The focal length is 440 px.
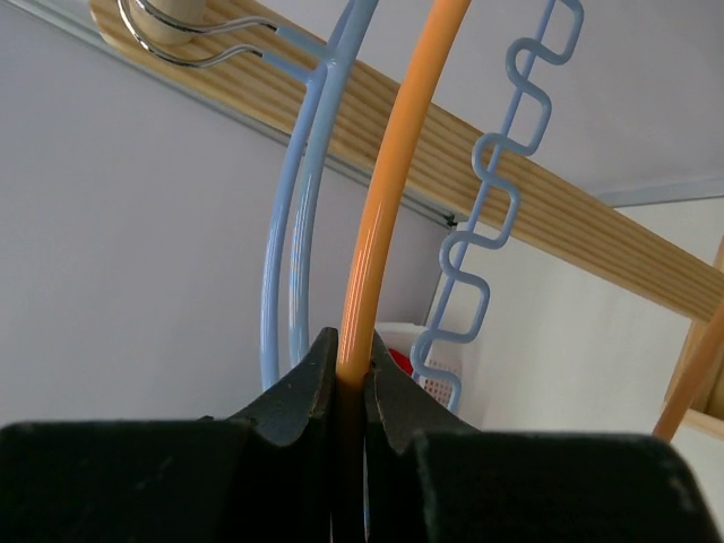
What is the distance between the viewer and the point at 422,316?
0.919m

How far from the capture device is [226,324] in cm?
79.3

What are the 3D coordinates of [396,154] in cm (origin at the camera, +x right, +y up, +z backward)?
(0.8, 2.7, -9.8)

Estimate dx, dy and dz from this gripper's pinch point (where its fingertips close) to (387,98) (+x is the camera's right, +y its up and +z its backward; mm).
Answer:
(17, 113, -83)

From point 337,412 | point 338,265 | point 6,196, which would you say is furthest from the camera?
point 338,265

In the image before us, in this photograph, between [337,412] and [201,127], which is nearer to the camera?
[337,412]

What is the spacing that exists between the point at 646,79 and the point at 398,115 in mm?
427

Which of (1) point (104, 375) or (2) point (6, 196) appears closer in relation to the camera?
(2) point (6, 196)

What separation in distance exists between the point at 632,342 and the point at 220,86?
532 millimetres

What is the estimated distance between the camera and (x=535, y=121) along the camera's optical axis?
528mm

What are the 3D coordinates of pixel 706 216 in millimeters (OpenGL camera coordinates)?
(396, 67, -503)

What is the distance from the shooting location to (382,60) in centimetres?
51.5

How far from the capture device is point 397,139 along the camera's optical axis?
98 mm

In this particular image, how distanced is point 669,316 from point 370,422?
1.804ft

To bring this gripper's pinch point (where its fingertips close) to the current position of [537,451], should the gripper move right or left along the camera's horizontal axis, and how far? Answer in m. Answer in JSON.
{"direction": "right", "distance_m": 0.017}

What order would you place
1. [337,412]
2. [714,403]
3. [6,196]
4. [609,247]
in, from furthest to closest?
[6,196]
[714,403]
[609,247]
[337,412]

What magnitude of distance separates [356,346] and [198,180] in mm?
735

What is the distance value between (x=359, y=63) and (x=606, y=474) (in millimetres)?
225

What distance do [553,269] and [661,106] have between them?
0.278 metres

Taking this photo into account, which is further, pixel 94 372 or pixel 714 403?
pixel 94 372

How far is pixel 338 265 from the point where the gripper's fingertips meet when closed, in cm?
74.3

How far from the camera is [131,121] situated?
706 millimetres

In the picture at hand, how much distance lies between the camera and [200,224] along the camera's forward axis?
76.3cm

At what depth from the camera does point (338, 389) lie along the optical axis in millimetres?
99

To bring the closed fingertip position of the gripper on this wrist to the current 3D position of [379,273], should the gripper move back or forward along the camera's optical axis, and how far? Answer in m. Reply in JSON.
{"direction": "back", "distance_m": 0.049}

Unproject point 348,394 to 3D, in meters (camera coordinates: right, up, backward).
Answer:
(-0.003, -0.027, -0.099)

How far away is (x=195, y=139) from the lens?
74.9cm
